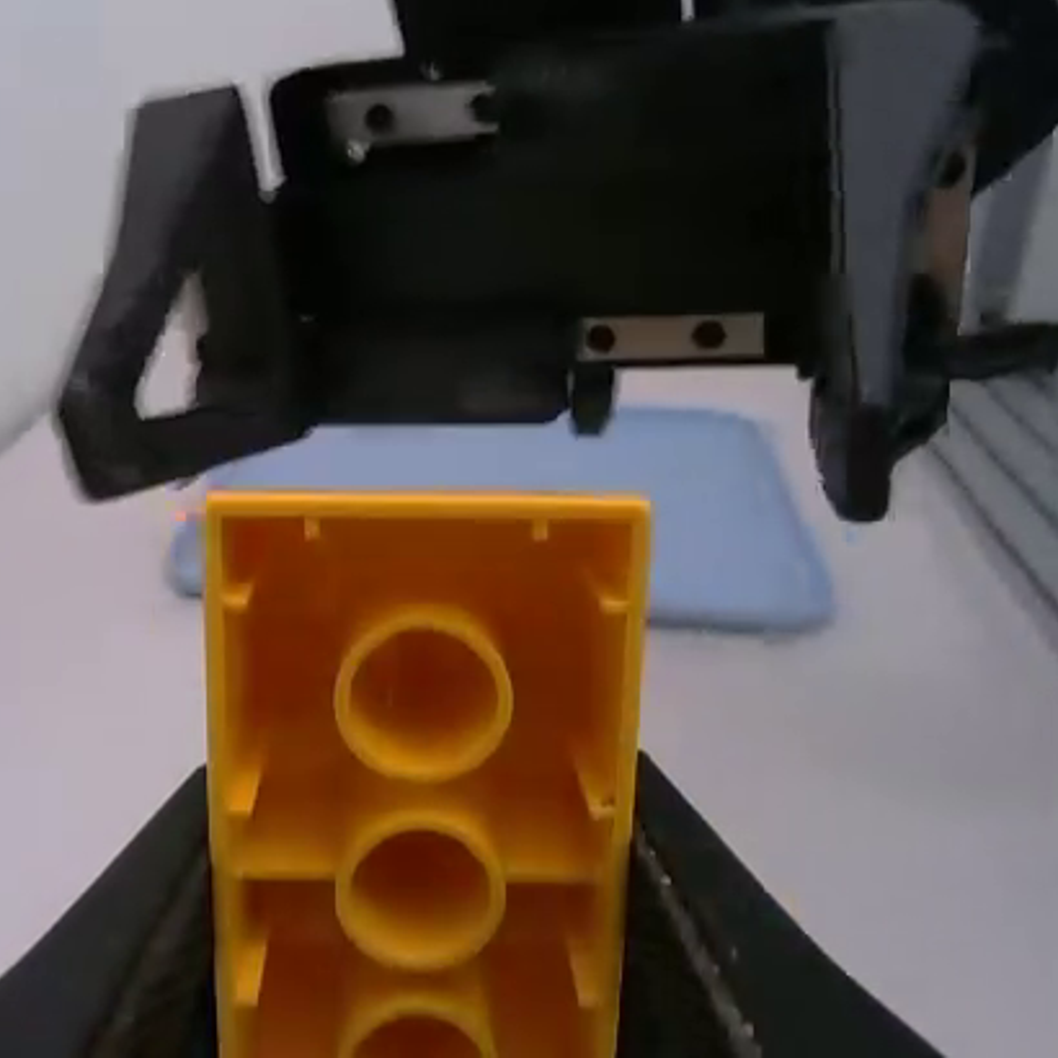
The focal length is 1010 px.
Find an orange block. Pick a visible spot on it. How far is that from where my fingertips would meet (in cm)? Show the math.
Where the fingertips would meet: pixel (419, 814), depth ≈ 9.5 cm
Orange block: pixel (424, 656), depth ≈ 8.4 cm
Forward = object depth - fingertip depth = 8.4 - 9.5 = -1.1 cm
Right of the fingertips ≈ 0.0 cm
Down from the fingertips ≈ -1.7 cm
Straight-line distance = √(forward² + right² + down²) = √((-1.1)² + 0.0² + (-1.7)²) = 2.0 cm
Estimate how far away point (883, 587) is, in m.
0.586
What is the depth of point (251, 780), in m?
0.082
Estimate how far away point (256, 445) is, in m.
0.171
